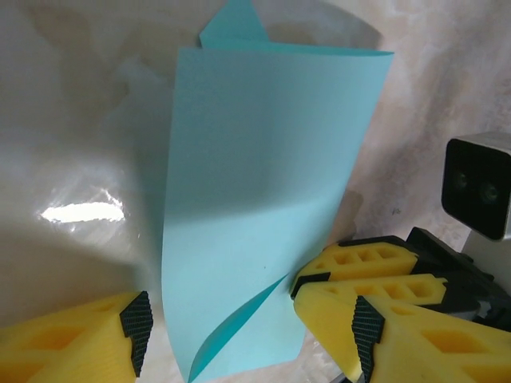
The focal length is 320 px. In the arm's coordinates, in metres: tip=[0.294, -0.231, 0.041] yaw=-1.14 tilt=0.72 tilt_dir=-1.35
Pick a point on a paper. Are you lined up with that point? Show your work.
Paper: pixel (255, 199)
Where the gripper would land if lowered straight down: (206, 262)
Error right in the image ≈ 0.019 m
Error up in the image ≈ 0.020 m
Image right, in the arm's axes = (cos(yaw), sin(yaw)) = (cos(-1.14), sin(-1.14)) = (0.418, -0.909)
Image up, in the arm's axes = (-sin(yaw), cos(yaw)) = (0.909, 0.418)
Move = error right × image right + error up × image up = 0.019 × (0.418, -0.909) + 0.020 × (0.909, 0.418) = (0.026, -0.009) m
Target = tip + move = (0.294, -0.231) + (0.026, -0.009) = (0.320, -0.240) m
Distance to move = √(0.026² + (-0.009)²) = 0.028 m
Lined up (within 0.02 m)? 0.028 ≥ 0.02, so no
